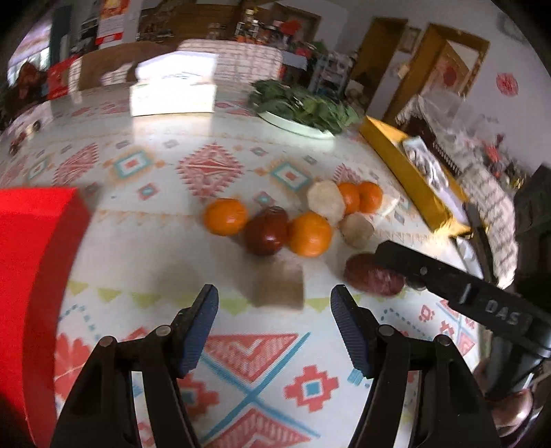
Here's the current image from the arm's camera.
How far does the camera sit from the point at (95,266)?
11.4 centimetres

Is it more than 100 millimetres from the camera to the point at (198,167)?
yes

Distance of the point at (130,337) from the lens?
9.6 centimetres

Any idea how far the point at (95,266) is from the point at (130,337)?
6.2 centimetres

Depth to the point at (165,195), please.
17.2 centimetres

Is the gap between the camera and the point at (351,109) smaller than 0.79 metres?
yes

